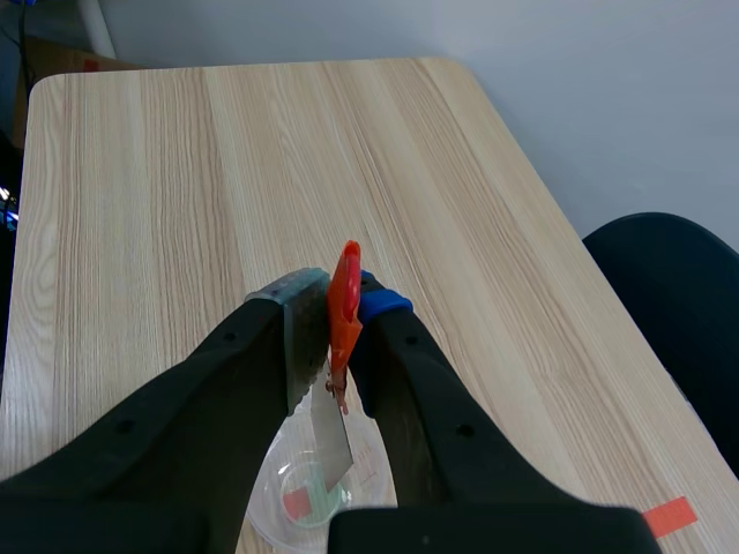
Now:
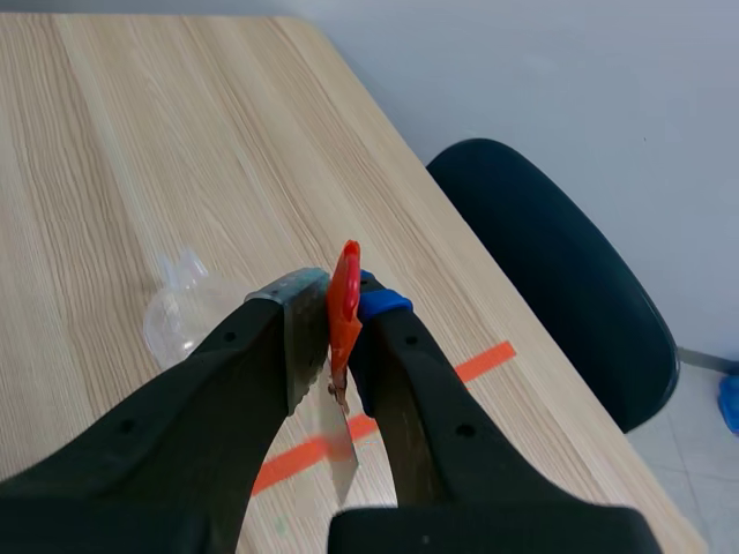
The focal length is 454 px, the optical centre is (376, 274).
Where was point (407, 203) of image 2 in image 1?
[556, 288]
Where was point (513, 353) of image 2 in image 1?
[692, 518]
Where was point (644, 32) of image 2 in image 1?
out of view
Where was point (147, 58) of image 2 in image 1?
[285, 109]
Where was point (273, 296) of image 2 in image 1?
on the gripper
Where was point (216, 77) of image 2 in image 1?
[352, 130]
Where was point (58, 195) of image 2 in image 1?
[181, 262]
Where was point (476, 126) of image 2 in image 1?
[643, 180]
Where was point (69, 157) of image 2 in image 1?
[198, 220]
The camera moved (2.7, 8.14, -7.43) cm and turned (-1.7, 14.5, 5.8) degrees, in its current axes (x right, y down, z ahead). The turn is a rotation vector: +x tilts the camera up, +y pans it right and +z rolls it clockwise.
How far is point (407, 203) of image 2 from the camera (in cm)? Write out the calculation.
In image 1: (556, 288)
Lens distortion: small
With the camera's turn undone = (556, 288) rotated by (1.7, -14.5, -5.8) degrees = (433, 263)
Disparity in y = 263 - 203 = 60 px
Pixels from centre = 263 - 274 = -11 px
Depth = (focal length · move down - pixels from centre · move ahead) / disparity = (454 · 8.14 - (-11) · (-7.43)) / 60 = (3695.56 - 81.73) / 60 = 3613.83 / 60 = 60.2 cm
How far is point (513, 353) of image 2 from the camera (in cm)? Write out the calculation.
In image 1: (692, 518)
Lens distortion: small
With the camera's turn undone = (692, 518) rotated by (1.7, -14.5, -5.8) degrees = (560, 448)
Disparity in y = 448 - 353 = 95 px
Pixels from centre = 448 - 274 = 174 px
Depth = (focal length · move down - pixels from centre · move ahead) / disparity = (454 · 8.14 - 174 · (-7.43)) / 95 = (3695.56 - (-1292.82)) / 95 = 4988.38 / 95 = 52.5 cm
